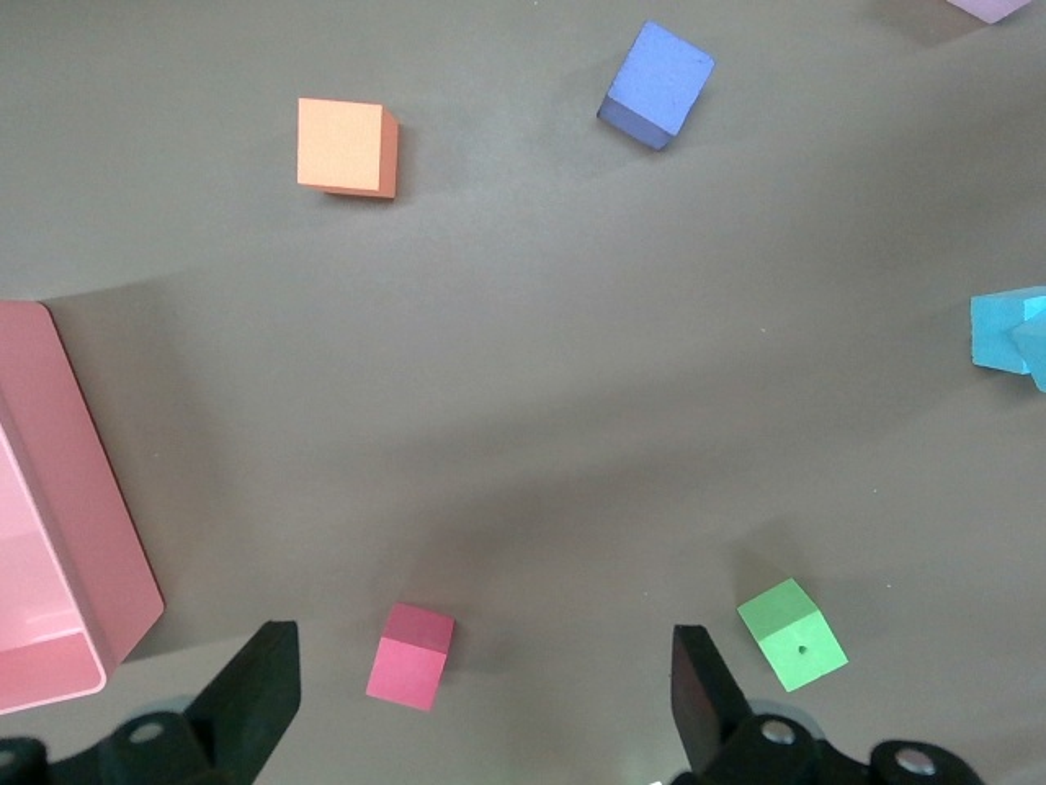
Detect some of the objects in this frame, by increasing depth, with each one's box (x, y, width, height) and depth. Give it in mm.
light blue block: [597, 21, 117, 129]; 453 mm
orange cube: [297, 98, 102, 100]; 457 mm
pink box: [0, 301, 163, 414]; 488 mm
light blue block: [971, 286, 75, 89]; 526 mm
pink cube: [366, 603, 88, 108]; 540 mm
green cube: [739, 579, 109, 113]; 542 mm

